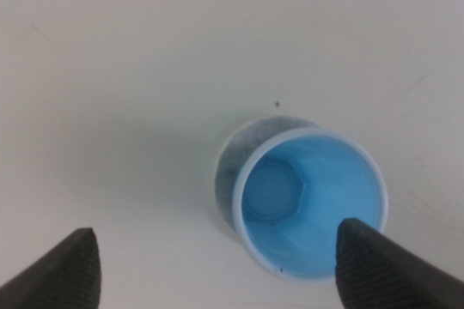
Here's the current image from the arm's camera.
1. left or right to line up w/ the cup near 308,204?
right
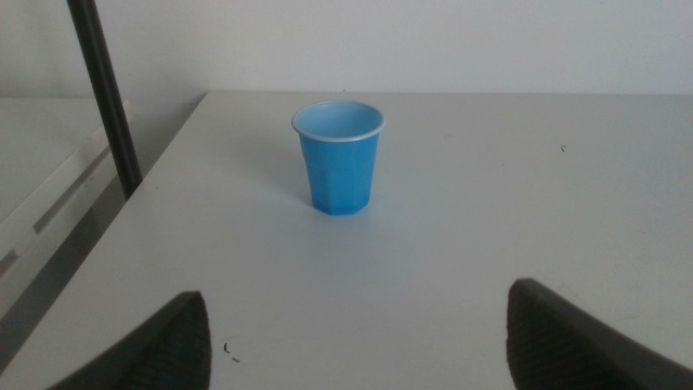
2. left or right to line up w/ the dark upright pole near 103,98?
left
